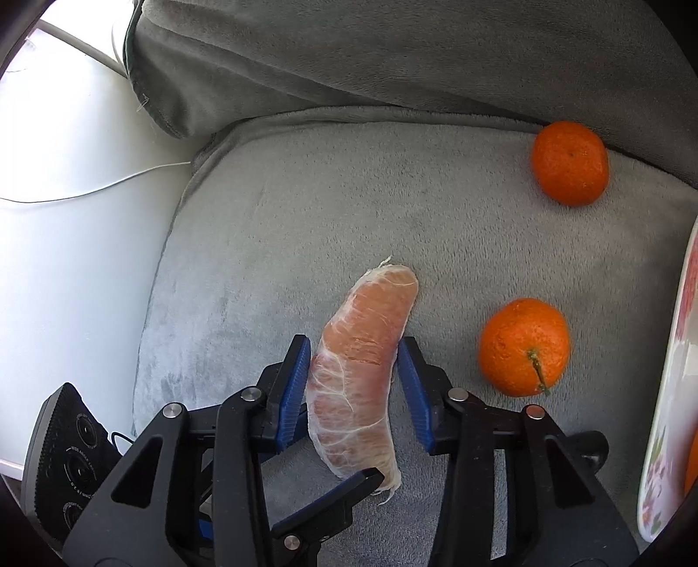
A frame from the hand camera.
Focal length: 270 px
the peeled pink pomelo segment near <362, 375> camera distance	4.3 inches
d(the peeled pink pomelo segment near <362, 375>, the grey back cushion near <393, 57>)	6.3 inches
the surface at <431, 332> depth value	4.6 inches
